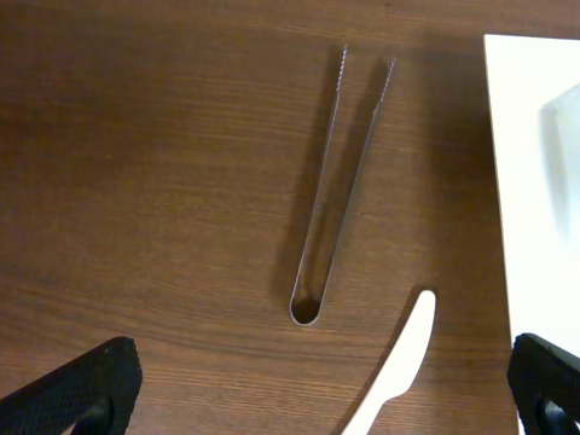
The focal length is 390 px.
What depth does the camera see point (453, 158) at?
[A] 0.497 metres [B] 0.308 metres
[B] 0.308 metres
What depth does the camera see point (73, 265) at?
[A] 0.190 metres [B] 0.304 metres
[B] 0.304 metres
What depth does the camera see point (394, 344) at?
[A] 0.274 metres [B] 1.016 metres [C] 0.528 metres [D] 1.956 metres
[A] 0.274 metres
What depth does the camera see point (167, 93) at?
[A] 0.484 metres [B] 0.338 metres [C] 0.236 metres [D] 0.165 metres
[B] 0.338 metres
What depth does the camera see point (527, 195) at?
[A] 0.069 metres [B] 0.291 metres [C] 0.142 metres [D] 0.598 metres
[B] 0.291 metres
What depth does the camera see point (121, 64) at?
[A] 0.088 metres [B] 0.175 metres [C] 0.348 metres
[C] 0.348 metres
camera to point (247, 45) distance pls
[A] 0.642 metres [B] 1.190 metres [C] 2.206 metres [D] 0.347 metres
[D] 0.347 metres
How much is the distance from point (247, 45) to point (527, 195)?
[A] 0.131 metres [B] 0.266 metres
[B] 0.266 metres
